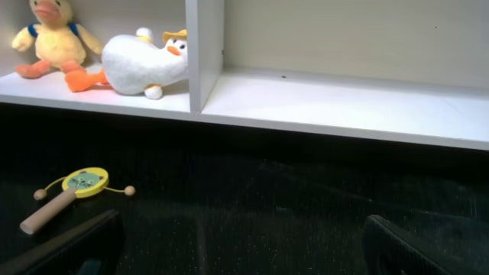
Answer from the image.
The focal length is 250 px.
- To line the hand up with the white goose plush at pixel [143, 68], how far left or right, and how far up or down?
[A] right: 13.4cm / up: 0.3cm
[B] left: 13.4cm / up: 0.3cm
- [B]
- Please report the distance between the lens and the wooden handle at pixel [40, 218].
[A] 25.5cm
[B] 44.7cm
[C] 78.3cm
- [A]
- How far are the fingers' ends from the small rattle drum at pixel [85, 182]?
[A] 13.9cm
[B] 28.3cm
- [B]
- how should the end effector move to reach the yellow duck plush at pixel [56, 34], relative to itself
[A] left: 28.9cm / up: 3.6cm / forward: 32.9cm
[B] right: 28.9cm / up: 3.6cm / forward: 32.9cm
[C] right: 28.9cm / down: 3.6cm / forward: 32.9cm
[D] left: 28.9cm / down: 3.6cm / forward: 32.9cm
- [A]
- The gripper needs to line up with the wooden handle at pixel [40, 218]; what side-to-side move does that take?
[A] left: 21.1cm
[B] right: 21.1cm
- [A]
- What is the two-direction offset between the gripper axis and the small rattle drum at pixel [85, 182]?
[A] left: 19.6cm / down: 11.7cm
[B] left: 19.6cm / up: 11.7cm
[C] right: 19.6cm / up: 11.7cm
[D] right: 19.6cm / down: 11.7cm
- [A]
